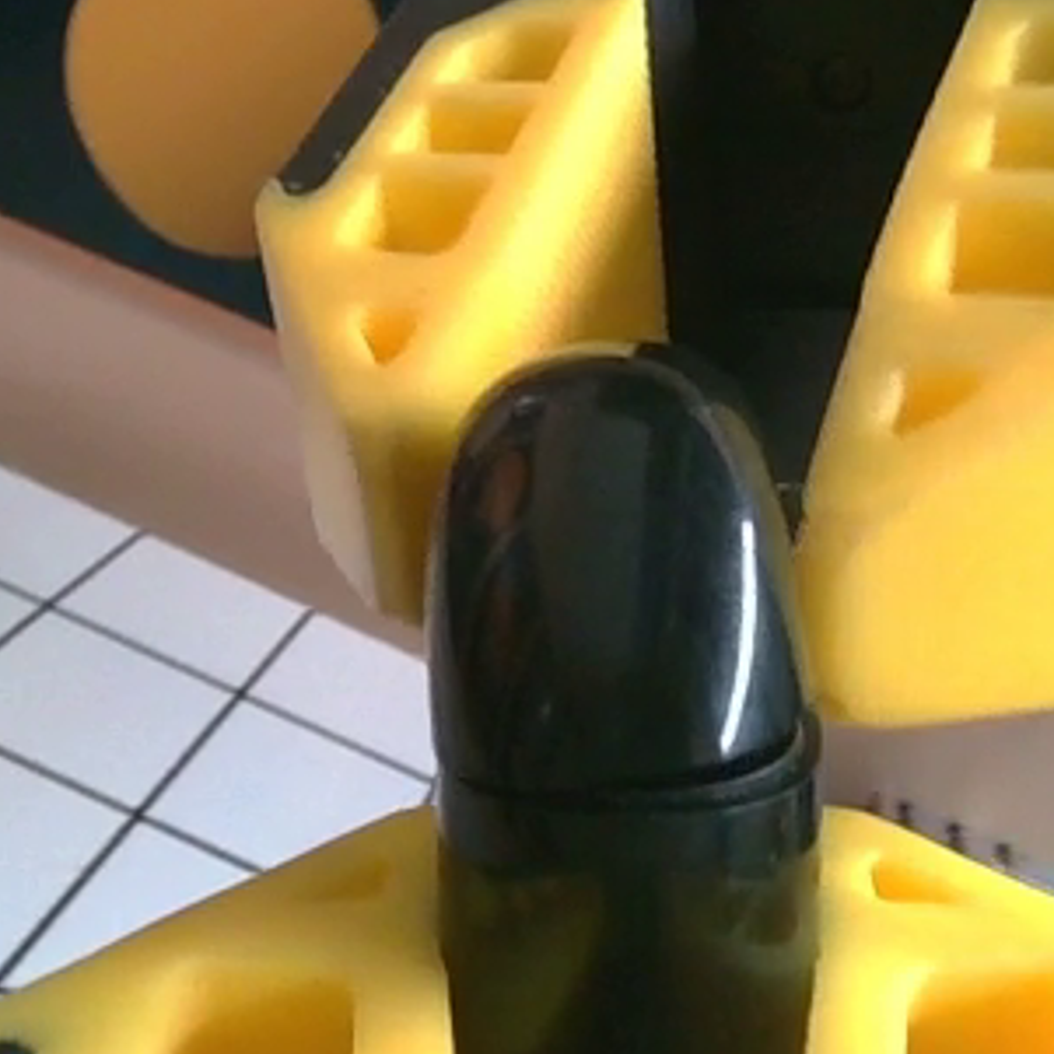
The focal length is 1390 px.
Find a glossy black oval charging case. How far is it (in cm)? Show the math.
Position in the image: (618, 600)
Endpoints: (440, 782), (817, 766)
Size in the image = √((817 - 440)² + (782 - 766)²) = 377 px
True size ≈ 1.9 cm
Distance from the camera = focal length × true size / size in the image = 1390 × 1.9 / 377 = 7.0 cm
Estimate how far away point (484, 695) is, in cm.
6.8
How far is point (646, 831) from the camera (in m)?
0.07
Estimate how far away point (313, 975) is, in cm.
7.0
